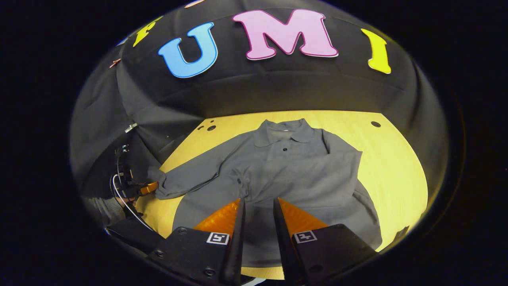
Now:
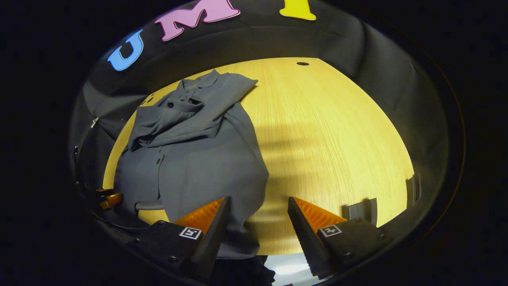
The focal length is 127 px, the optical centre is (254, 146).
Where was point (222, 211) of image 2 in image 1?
on the gripper
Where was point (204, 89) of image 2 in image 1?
[301, 144]
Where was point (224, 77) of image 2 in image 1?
[320, 134]
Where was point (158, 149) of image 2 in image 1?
hidden
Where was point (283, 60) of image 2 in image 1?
[358, 117]
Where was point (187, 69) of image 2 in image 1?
[261, 103]
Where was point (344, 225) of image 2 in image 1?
on the gripper
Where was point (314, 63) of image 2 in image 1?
[383, 122]
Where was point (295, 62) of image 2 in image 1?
[369, 122]
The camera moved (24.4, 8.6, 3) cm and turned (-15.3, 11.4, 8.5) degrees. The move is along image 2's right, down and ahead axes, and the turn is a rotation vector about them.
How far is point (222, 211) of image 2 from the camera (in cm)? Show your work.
In image 1: it moves with the camera, so can't triangulate
Depth by eye ≈ 10.9 cm
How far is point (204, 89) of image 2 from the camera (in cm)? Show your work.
In image 1: (301, 144)
Lens distortion: too large to triangulate
Depth by eye ≈ 38.6 cm
